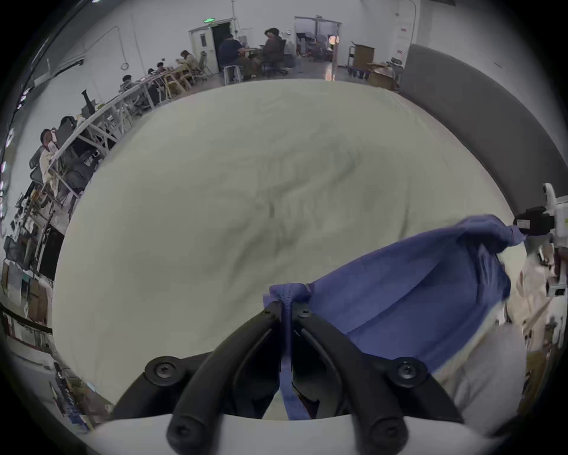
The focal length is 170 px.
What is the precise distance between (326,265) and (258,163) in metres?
0.245

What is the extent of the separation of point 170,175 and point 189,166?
5.5cm

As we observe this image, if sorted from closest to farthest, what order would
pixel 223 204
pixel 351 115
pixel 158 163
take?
pixel 223 204
pixel 158 163
pixel 351 115

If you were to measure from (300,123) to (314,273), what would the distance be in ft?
1.404

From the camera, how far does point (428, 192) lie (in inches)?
11.75

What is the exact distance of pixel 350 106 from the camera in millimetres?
538

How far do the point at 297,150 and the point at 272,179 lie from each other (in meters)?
0.111

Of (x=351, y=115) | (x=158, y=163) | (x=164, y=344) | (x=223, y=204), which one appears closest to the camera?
(x=164, y=344)

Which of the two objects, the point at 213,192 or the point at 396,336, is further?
the point at 213,192

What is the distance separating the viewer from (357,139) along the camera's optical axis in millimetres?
391

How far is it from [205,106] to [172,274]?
0.745 m

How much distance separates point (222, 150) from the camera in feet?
1.216

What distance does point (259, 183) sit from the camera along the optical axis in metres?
0.305

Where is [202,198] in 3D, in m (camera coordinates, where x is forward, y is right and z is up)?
(0.292, -0.155, 0.055)

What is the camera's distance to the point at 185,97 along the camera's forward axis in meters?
0.765

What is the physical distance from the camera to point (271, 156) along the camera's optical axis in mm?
347

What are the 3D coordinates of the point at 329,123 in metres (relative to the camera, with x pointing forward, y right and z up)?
(0.438, 0.138, 0.320)

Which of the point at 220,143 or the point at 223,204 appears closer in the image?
the point at 223,204

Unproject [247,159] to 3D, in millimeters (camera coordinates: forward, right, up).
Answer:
(345, -82, 151)

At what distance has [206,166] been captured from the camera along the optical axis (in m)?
0.343

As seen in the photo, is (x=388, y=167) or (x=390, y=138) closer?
(x=388, y=167)

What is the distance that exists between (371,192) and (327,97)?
1.952 ft

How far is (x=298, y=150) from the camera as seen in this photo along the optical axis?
35.9cm
